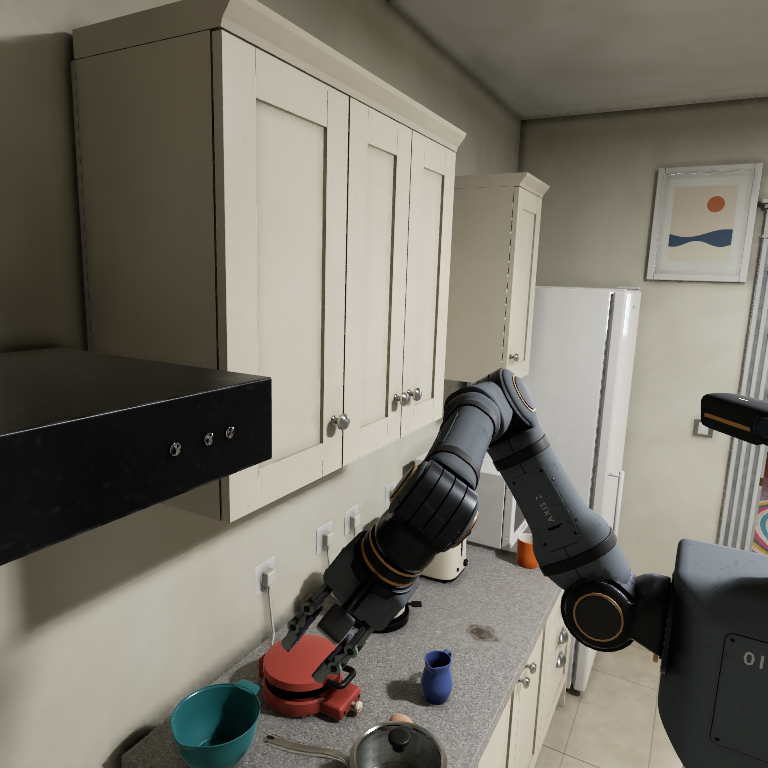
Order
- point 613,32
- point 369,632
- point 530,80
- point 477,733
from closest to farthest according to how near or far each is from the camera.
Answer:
point 369,632, point 477,733, point 613,32, point 530,80

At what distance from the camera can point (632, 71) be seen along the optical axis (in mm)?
2303

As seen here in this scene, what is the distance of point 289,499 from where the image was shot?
5.361 feet

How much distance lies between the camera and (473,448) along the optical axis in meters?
0.593

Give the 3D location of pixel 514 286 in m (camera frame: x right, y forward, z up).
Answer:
(0.482, 2.157, 0.360)

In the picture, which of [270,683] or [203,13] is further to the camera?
[270,683]

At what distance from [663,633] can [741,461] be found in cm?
248.1

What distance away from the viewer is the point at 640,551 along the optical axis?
10.132 ft

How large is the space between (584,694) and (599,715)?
0.434 ft

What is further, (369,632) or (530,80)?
(530,80)

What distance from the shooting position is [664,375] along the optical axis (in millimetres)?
2909

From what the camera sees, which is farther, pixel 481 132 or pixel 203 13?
pixel 481 132

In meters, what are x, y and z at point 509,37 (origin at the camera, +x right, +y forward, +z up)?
(0.434, 2.018, 1.198)

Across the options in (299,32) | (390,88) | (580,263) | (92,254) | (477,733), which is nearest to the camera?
(299,32)

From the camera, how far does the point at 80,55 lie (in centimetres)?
93.8

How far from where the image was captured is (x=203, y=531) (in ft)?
4.431

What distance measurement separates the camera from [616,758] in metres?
2.345

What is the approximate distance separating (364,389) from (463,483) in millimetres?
765

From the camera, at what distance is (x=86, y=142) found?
96.1 cm

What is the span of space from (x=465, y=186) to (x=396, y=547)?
1.888 metres

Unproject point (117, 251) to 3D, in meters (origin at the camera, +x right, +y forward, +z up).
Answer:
(-0.440, 0.964, 0.219)

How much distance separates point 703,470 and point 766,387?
49.1 cm

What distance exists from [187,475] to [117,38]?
2.289 ft
